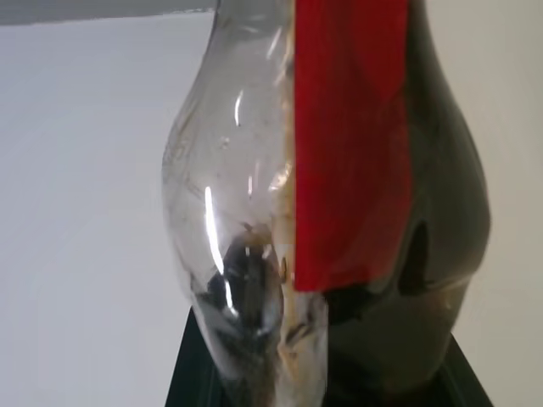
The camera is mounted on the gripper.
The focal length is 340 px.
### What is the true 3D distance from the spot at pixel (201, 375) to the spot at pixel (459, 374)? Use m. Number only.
0.05

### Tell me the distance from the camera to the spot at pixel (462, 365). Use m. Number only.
0.07

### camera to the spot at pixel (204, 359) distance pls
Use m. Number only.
0.06

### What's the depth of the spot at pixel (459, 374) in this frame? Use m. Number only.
0.07

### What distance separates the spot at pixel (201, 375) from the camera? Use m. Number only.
0.06

